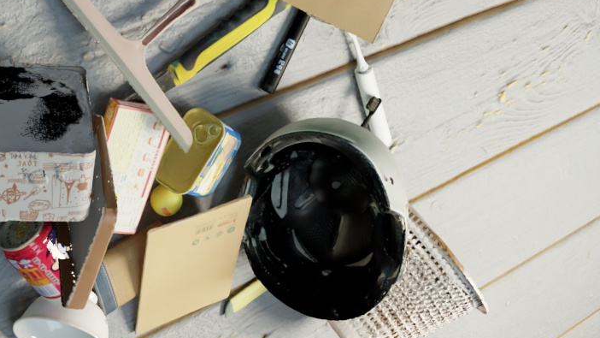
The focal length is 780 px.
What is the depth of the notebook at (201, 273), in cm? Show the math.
Edges: (250, 197), (136, 333)
Actual size across the view ≈ 22.9 cm
Size in pixels = √((250 - 136)² + (333 - 197)²) = 177 px
Depth = focal length × actual size / size in pixels = 780 × 22.9 / 177 = 100.9 cm
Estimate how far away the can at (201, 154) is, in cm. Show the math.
Edges: (217, 117), (174, 193)
Actual size across the view ≈ 10.6 cm
Size in pixels = √((217 - 174)² + (193 - 117)²) = 87 px
Depth = focal length × actual size / size in pixels = 780 × 10.6 / 87 = 95.0 cm
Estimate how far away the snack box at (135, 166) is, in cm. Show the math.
Edges: (121, 99), (133, 234)
Actual size across the view ≈ 15.4 cm
Size in pixels = √((133 - 121)² + (234 - 99)²) = 136 px
Depth = focal length × actual size / size in pixels = 780 × 15.4 / 136 = 88.3 cm
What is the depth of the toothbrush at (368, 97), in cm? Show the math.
Edges: (352, 33), (379, 139)
Actual size across the view ≈ 15.6 cm
Size in pixels = √((379 - 352)² + (139 - 33)²) = 109 px
Depth = focal length × actual size / size in pixels = 780 × 15.6 / 109 = 111.6 cm
